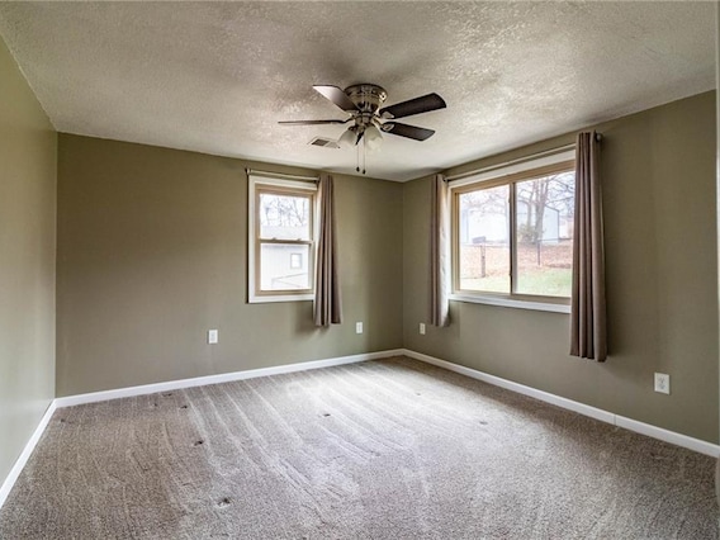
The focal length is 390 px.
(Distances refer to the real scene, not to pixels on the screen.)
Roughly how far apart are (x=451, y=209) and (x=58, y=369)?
402cm

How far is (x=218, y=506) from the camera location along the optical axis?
193 centimetres

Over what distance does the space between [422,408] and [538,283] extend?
4.98 ft

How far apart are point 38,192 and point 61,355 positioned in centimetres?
139

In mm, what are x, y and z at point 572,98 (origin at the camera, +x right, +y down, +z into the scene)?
(1402, -1133, 2563)

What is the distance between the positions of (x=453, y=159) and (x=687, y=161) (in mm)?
1957

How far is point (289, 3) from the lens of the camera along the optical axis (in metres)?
1.64

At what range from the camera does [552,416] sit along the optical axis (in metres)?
3.03

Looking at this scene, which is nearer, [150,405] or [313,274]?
[150,405]

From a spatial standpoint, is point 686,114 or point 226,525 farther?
point 686,114

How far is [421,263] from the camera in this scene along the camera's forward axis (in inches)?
189

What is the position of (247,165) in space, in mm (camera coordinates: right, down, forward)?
(-1165, -1086, 4059)

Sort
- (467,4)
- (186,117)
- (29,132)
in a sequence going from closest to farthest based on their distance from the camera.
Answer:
(467,4) → (29,132) → (186,117)

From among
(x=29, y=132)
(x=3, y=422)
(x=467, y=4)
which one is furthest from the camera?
(x=29, y=132)

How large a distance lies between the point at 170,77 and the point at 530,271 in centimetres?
317

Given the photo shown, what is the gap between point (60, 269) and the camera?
127 inches

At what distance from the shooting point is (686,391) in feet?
8.28

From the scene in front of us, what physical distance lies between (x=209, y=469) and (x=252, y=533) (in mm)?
663

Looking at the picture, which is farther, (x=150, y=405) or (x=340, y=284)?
(x=340, y=284)

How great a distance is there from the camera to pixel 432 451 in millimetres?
2483

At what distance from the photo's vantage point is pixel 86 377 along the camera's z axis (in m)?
3.34

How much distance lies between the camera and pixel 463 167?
166 inches

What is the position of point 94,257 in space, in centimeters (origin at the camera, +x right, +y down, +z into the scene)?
(-228, -10, 336)
